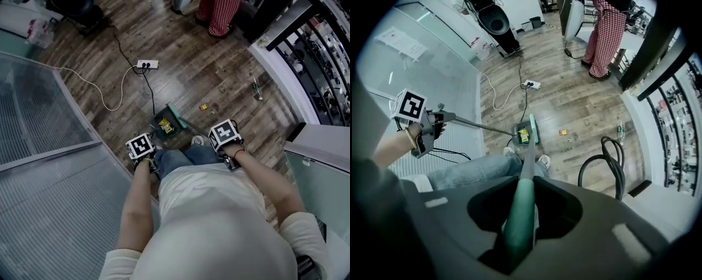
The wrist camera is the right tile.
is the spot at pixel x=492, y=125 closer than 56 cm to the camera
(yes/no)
No
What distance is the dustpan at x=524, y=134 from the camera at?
79.2 cm
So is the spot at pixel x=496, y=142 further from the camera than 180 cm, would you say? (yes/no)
No
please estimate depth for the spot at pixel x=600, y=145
59.0 cm
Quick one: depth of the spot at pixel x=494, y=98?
106.6 cm
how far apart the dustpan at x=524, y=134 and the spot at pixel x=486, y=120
62.4 cm
